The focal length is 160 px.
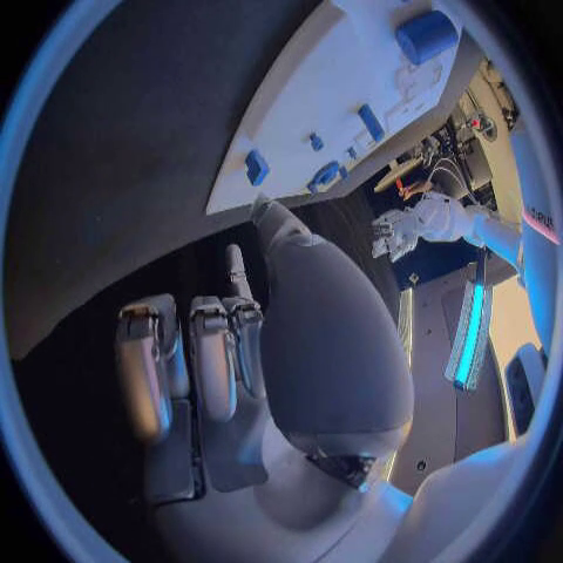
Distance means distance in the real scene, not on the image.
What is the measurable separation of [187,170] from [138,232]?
8.8cm

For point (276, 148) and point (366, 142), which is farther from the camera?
point (366, 142)

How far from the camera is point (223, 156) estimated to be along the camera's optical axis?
13.7cm

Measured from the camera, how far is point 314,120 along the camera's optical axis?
125mm

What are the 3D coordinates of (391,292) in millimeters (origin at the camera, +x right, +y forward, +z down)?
(1663, 1961, 128)

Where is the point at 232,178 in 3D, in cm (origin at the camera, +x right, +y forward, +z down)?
(-5.3, 16.9, -9.8)

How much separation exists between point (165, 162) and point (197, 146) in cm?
2.9

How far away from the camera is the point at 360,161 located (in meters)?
0.353

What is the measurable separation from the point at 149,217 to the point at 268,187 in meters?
0.175

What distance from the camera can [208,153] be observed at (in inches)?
4.77

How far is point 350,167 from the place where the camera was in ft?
1.181

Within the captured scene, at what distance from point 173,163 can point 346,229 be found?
4.829ft

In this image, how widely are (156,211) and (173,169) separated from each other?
5.1 centimetres

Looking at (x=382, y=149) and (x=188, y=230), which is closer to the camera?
(x=188, y=230)

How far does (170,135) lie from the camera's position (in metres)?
0.082

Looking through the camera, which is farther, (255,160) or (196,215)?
(196,215)

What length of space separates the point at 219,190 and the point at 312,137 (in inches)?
4.67

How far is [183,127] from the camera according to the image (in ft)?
0.276

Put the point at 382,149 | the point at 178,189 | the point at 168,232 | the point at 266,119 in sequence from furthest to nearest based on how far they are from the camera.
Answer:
the point at 382,149, the point at 168,232, the point at 178,189, the point at 266,119

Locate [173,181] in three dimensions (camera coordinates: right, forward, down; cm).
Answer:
(-10.0, 12.1, -7.7)

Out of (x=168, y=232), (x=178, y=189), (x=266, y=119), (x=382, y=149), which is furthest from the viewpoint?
(x=382, y=149)

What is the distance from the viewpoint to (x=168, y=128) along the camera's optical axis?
76 millimetres

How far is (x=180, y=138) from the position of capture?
91mm
